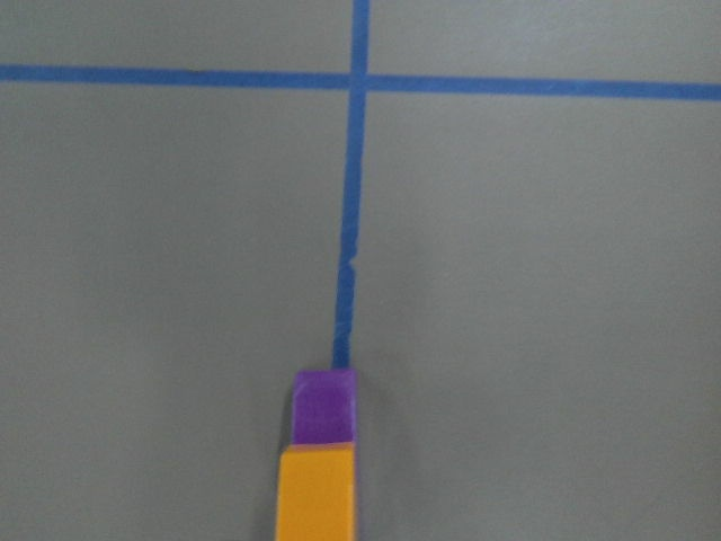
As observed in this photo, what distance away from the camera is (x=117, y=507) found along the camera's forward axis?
0.904 feet

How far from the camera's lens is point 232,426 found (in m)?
0.28

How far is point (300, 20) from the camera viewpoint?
304mm

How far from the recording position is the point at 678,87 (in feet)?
0.96

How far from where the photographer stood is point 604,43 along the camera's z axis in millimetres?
296

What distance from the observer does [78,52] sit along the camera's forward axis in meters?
0.31

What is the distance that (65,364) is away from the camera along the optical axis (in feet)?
0.94

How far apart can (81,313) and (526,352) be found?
9.62 inches

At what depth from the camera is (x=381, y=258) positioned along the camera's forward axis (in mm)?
288

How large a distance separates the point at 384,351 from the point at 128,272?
5.86 inches

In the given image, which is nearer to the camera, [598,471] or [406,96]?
[598,471]

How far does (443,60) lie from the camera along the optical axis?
29.9 centimetres

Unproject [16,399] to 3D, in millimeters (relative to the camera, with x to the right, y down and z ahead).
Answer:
(-189, 72, 284)

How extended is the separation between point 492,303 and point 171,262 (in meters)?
0.18

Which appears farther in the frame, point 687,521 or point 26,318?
point 26,318

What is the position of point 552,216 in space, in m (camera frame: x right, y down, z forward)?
(0.105, -0.029, 0.287)

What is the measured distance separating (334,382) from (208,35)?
0.21 m

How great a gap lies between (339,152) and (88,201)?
146 mm

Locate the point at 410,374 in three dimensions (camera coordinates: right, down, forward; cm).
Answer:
(2.6, 5.7, 28.0)

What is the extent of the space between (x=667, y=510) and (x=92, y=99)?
1.269 feet

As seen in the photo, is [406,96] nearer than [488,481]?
No
